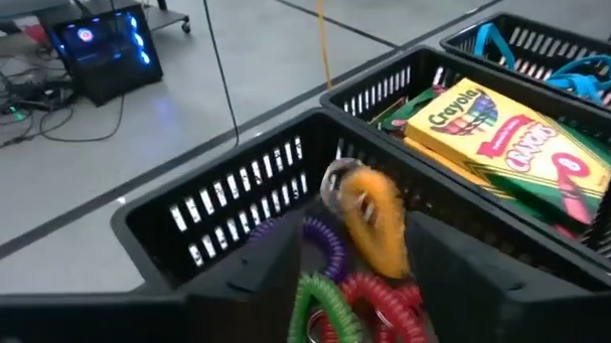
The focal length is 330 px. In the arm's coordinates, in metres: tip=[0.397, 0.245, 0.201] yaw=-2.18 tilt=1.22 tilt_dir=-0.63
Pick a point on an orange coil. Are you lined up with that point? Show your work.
Orange coil: at (374, 220)
Spot straight below the gripper: (343, 293)
Gap right in the picture ≈ 0.017 m
Gap up in the picture ≈ 0.032 m
Picture right, in the arm's axes = (cos(yaw), sin(yaw)) = (cos(-2.18), sin(-2.18)) = (-0.572, -0.820)
Picture up, in the arm's axes = (-sin(yaw), cos(yaw)) = (0.820, -0.572)
Move = gap right × picture right + gap up × picture up = 0.017 × (-0.572, -0.820) + 0.032 × (0.820, -0.572) = (0.017, -0.032) m
New position = tip + move = (0.397, 0.245) + (0.017, -0.032) = (0.414, 0.213) m
Distance to move = √(0.017² + (-0.032)²) = 0.036 m
Lined up (within 0.02 m)? 0.036 ≥ 0.02, so no
